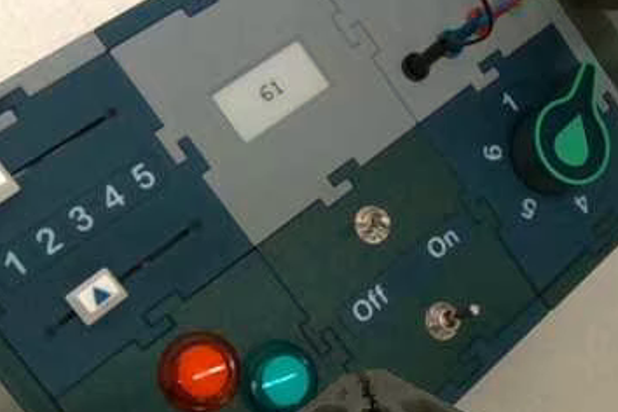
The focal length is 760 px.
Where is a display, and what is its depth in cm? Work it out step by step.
Pixel: (271, 100)
Edges: (255, 67), (287, 115)
Span in pixels = sqrt((287 - 255)^2 + (115 - 67)^2) = 58 px
True span ≈ 2.5 cm
Depth = focal length * true span / span in pixels = 760 * 2.5 / 58 = 32.8 cm
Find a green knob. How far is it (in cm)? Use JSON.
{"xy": [568, 144], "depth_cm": 35.1}
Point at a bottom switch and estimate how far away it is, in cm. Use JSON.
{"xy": [444, 318], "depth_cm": 34.1}
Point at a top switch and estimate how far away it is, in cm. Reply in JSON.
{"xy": [376, 220], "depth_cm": 33.7}
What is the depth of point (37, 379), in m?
0.284
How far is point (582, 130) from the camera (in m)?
0.355
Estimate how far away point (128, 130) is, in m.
0.305
